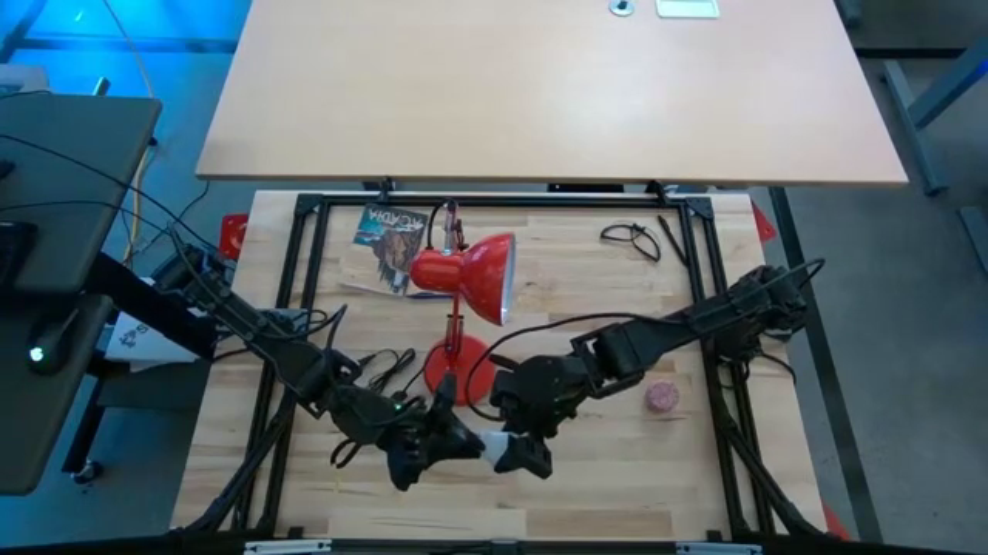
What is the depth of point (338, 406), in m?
0.56
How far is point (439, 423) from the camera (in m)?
0.66
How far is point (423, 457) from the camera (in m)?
0.61
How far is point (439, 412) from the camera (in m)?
0.63
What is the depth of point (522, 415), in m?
0.66
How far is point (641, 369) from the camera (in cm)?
61.1
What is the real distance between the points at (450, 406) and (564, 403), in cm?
15.1
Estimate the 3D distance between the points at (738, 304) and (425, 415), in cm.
43.2
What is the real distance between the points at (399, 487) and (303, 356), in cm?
22.7
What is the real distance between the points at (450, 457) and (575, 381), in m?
0.22
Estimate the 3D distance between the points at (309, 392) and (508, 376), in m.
0.26
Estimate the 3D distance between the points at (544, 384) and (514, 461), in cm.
11.2
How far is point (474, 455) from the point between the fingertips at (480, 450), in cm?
1.1
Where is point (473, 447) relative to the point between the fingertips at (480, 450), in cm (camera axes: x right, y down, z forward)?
-1.0, -0.9, -1.4
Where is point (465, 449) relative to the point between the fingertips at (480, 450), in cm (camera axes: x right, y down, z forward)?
-2.2, -0.3, -0.2
